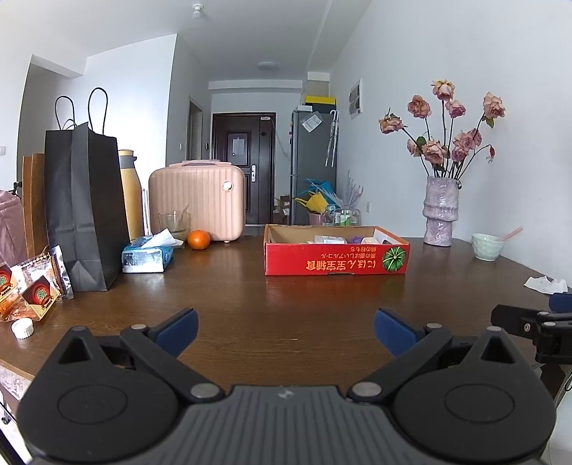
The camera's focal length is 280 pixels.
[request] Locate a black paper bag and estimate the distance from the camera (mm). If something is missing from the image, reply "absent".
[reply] x=80, y=209, 417 millimetres
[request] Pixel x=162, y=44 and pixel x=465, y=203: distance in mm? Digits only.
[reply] 3401
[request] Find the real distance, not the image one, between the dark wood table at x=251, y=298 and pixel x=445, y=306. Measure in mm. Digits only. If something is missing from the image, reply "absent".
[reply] 352
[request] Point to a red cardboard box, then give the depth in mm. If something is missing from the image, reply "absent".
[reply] x=336, y=260, 580 millimetres
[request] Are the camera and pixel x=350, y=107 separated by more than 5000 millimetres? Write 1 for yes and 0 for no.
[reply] 0
